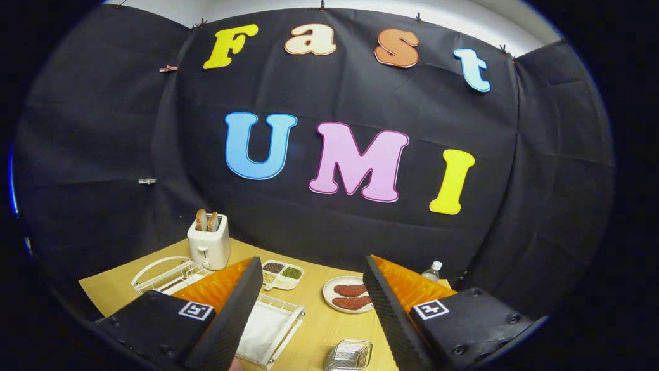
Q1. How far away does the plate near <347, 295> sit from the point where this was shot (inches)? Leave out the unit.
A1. 22.3

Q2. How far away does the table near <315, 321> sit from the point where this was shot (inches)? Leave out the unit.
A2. 17.5

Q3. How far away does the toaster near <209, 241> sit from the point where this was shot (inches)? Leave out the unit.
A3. 21.6

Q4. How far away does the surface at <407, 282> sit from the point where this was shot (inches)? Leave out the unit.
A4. 4.0

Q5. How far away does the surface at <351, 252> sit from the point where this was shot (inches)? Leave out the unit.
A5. 32.3

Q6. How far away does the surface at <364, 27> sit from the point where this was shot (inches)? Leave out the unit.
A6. 25.5

